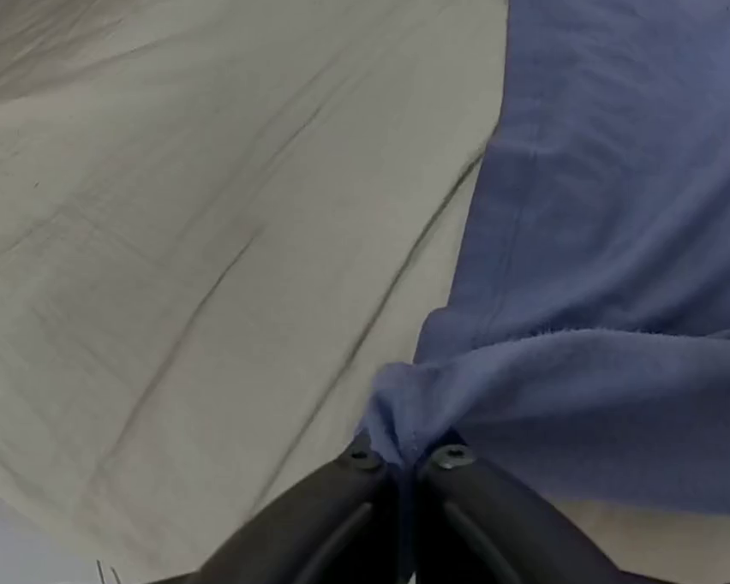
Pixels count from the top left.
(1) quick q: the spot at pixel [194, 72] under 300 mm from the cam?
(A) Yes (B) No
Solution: (A) Yes
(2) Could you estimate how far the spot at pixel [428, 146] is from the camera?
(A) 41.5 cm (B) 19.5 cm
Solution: (B) 19.5 cm
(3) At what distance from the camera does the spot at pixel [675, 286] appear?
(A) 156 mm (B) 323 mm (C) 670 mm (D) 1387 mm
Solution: (A) 156 mm
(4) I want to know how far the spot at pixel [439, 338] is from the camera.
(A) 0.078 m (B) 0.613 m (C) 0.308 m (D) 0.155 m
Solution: (D) 0.155 m
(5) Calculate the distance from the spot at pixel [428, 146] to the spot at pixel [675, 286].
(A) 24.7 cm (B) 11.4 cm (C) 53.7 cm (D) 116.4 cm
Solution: (B) 11.4 cm
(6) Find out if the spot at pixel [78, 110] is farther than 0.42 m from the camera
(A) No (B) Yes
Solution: (A) No
